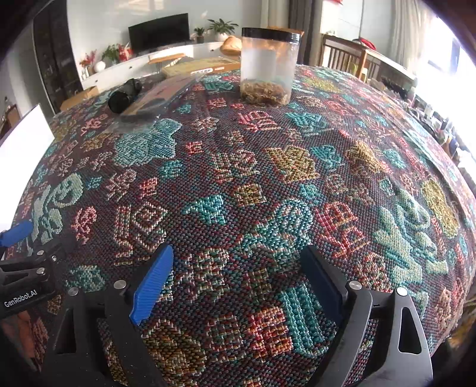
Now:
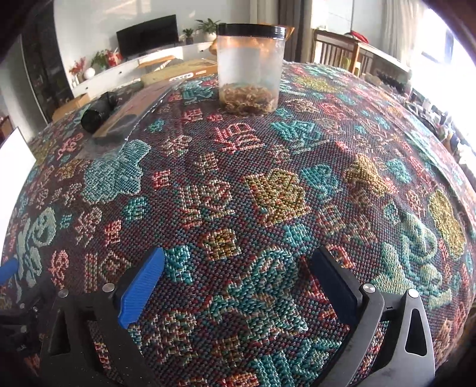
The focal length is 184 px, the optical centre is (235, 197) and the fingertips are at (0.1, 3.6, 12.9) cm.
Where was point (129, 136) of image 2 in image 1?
[160, 116]
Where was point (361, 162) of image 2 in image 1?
[360, 146]
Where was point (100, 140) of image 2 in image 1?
[128, 118]
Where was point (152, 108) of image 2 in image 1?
[179, 94]
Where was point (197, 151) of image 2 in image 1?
[225, 129]
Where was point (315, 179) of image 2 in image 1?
[322, 154]
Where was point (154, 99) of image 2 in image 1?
[180, 88]
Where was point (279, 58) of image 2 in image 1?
[293, 60]
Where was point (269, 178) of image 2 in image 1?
[285, 151]
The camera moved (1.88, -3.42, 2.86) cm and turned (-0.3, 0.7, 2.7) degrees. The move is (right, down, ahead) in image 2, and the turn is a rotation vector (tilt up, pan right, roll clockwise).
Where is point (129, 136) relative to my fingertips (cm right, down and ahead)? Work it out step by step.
In image 1: (160, 116)
Lens distortion: too large to triangulate
Depth ≈ 20.0 cm
Right of the camera ≈ -13.6 cm
Down from the camera ≈ -7.7 cm
Offset = (right, down, depth) - fingertips = (-13.6, -7.7, 20.0) - (0.1, 3.6, 12.9) = (-13.7, -11.3, 7.1) cm
If I closed now, would that point be between the fingertips? no
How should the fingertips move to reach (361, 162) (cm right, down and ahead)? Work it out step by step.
In image 1: (360, 146)
Lens distortion: too large to triangulate
Depth ≈ 15.2 cm
Right of the camera ≈ 12.7 cm
Down from the camera ≈ -3.4 cm
Offset = (right, down, depth) - fingertips = (12.7, -3.4, 15.2) - (0.1, 3.6, 12.9) = (12.6, -7.0, 2.3) cm
If I closed now, would that point be between the fingertips? no
